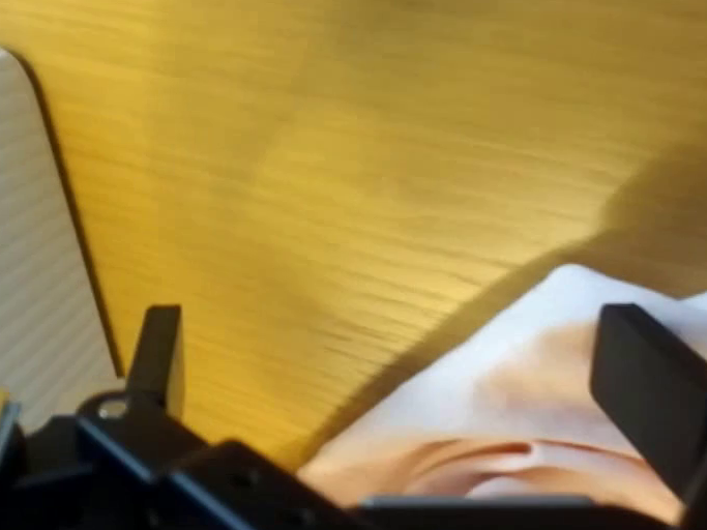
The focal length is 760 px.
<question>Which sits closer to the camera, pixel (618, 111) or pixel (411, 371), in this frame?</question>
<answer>pixel (618, 111)</answer>
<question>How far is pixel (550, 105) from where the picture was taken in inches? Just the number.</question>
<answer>6.9</answer>
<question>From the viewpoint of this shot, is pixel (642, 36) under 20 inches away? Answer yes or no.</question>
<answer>Yes.</answer>
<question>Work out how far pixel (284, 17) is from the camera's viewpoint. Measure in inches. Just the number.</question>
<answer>7.2</answer>
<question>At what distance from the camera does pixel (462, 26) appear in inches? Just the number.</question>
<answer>6.8</answer>
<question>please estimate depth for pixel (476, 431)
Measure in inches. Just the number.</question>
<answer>7.8</answer>
